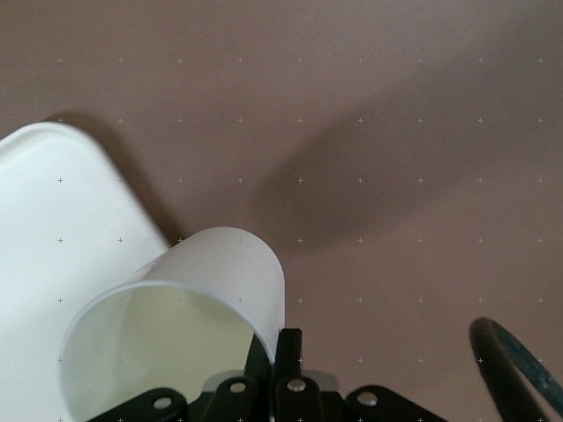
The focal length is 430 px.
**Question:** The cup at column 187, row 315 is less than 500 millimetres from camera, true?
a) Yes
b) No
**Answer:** a

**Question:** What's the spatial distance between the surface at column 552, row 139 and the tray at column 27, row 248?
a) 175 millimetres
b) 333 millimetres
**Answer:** b

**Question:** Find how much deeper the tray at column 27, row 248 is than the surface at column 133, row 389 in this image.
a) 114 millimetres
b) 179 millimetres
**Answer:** a

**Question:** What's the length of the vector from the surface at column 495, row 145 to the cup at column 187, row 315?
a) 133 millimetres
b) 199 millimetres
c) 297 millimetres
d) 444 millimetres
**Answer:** b

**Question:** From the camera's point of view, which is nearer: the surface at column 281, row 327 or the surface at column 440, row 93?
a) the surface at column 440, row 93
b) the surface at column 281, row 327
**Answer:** b

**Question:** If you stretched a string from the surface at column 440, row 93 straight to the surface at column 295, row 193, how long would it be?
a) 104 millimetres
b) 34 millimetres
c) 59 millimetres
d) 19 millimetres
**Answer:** a

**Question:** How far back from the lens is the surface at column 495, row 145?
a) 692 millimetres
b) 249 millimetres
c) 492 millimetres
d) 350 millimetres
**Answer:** b

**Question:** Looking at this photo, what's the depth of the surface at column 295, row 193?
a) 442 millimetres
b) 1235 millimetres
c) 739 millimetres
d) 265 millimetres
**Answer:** d

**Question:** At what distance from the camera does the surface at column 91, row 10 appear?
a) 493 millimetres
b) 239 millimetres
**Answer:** b

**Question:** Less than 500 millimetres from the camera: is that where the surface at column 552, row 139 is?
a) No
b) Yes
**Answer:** b

